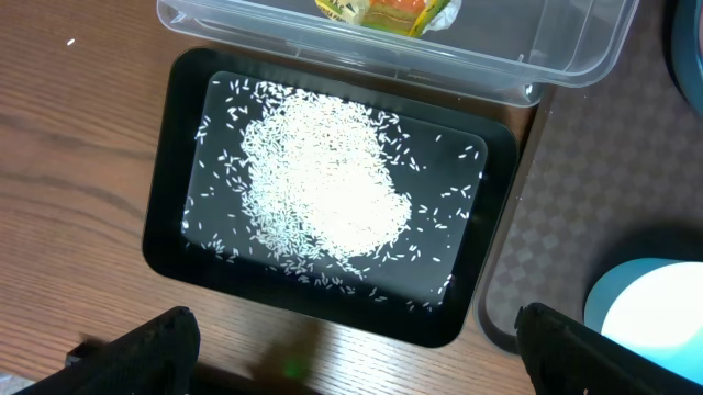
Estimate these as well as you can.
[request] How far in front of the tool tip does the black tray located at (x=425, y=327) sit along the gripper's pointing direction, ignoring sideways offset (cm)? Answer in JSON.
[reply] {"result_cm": 16.0}
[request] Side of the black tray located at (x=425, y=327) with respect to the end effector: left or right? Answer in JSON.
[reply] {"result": "right"}
